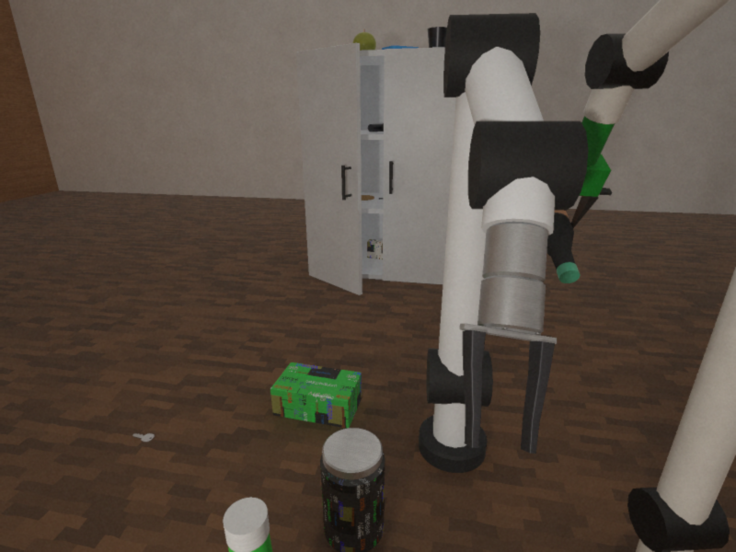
how far is it point (263, 236) to the jar near (352, 489)
Roughly is fine. Use a full sentence.
The real-world distance between point (263, 236) and the jar near (352, 489) is approximately 1.64 m.
Tell me the distance from the viewpoint to the jar near (352, 489). Roughly is fine. Use a full sentence.
From the viewpoint of this photo, the jar near (352, 489) is 0.54 m away.
Tell me how far into the scene point (263, 236) sits, measured from the camera. Roughly is fine. Tell me briefly.
The range from the camera to point (263, 236) is 2.04 m.
What's the distance to the box near (317, 395) from the camera position? Roughly is fine. Tell me briefly.
The box near (317, 395) sits 0.81 m from the camera.
Point (160, 493): less than 0.5 m from camera? Reply YES or NO.
NO.
What depth would a depth sensor at the camera report for point (334, 363)? Roughly is fine. Tell me briefly.
The picture puts point (334, 363) at a depth of 1.02 m.
What is the distance between the camera and point (499, 166)? Roughly is fine. Tell me briefly.
The depth at point (499, 166) is 0.41 m.
Do you think point (259, 258) or point (352, 488) is closer to the camera? Use a full sentence.
The nearer to the camera, of point (259, 258) and point (352, 488), is point (352, 488).
